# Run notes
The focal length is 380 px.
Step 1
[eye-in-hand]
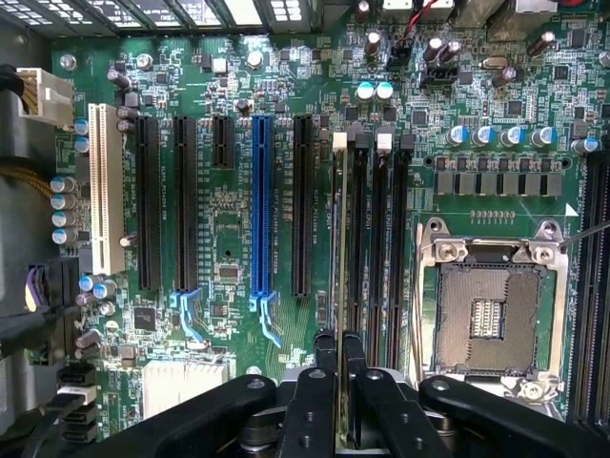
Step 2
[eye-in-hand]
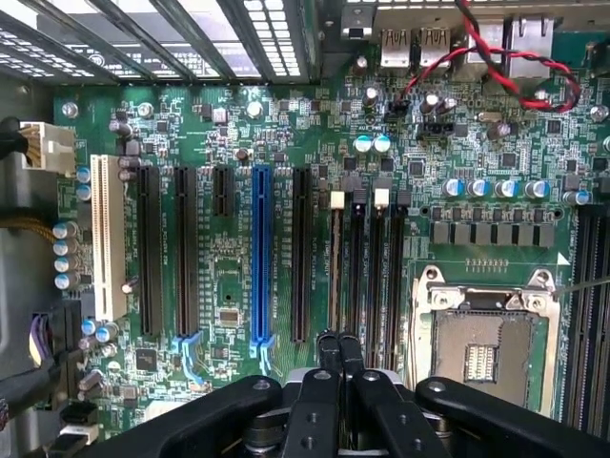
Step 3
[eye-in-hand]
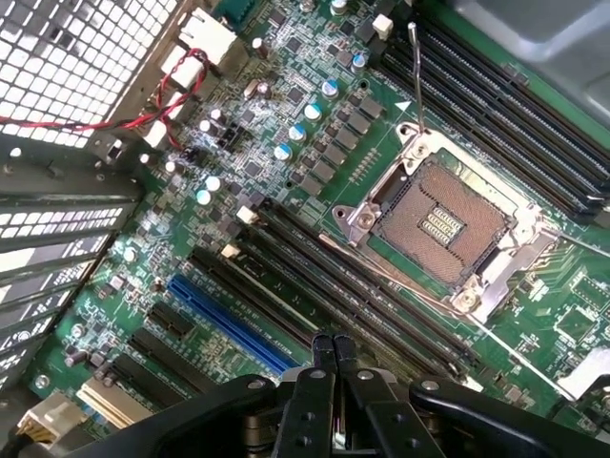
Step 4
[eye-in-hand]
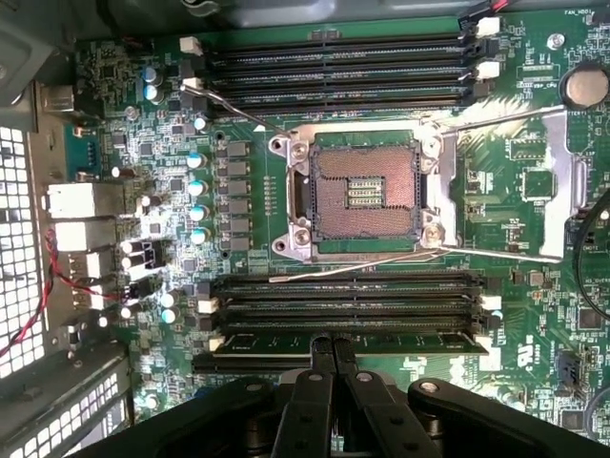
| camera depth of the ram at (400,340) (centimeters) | 19.3 |
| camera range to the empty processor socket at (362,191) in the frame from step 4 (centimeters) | 20.4 |
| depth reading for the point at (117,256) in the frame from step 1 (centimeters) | 19.5 |
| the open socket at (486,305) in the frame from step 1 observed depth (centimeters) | 19.1 |
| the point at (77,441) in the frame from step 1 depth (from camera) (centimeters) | 20.8 |
